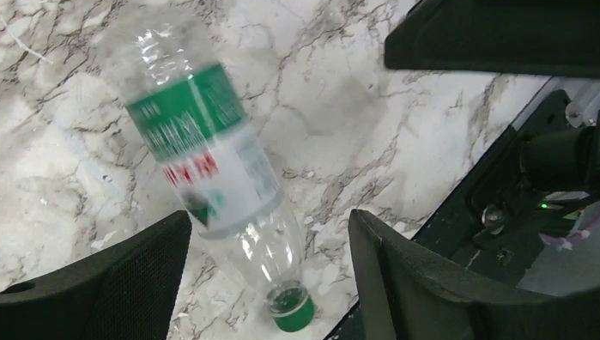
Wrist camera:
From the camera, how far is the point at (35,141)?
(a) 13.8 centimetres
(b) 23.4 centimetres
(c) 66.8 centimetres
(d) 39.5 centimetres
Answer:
b
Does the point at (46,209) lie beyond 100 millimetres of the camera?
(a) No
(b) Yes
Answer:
b
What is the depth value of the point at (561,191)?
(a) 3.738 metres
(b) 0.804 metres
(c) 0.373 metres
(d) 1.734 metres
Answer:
c
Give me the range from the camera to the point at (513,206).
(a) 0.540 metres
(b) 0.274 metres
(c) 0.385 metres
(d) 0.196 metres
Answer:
c
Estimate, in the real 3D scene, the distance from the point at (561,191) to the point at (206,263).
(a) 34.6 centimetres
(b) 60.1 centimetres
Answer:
a
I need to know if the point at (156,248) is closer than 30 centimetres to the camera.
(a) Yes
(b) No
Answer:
a
